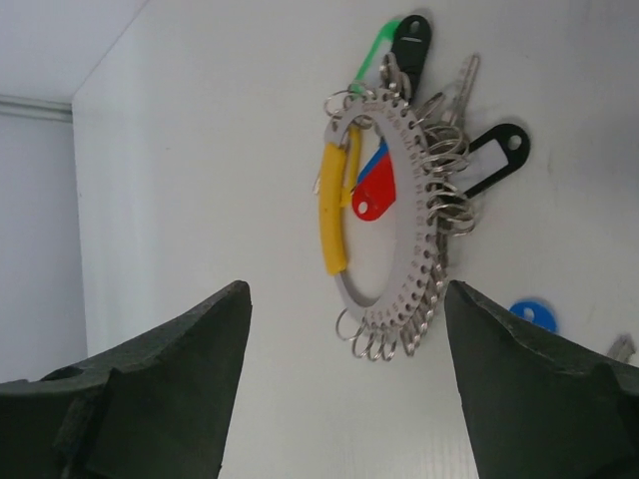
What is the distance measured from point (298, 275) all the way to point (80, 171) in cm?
65.2

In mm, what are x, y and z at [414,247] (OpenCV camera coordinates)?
(49, 4, 216)

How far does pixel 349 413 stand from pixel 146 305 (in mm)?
371

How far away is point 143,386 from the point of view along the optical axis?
0.074m

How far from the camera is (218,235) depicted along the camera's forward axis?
40.3 centimetres

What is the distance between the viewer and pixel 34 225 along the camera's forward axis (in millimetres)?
839

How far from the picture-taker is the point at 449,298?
14.0 centimetres

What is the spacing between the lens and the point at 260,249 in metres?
0.348

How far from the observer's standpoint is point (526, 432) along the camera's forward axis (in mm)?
79

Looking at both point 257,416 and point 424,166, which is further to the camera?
point 257,416

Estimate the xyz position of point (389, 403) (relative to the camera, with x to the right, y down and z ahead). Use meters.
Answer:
(0.041, 0.096, 0.247)

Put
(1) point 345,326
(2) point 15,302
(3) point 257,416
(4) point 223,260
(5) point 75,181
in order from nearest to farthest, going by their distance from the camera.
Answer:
1. (1) point 345,326
2. (3) point 257,416
3. (4) point 223,260
4. (2) point 15,302
5. (5) point 75,181

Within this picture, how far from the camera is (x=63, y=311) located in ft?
2.827

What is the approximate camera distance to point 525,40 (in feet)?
0.585

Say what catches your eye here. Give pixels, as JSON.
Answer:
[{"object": "blue-capped key", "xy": [535, 314]}]

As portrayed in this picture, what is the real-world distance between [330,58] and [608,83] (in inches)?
6.60

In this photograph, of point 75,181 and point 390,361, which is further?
point 75,181

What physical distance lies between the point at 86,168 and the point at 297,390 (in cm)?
63.0
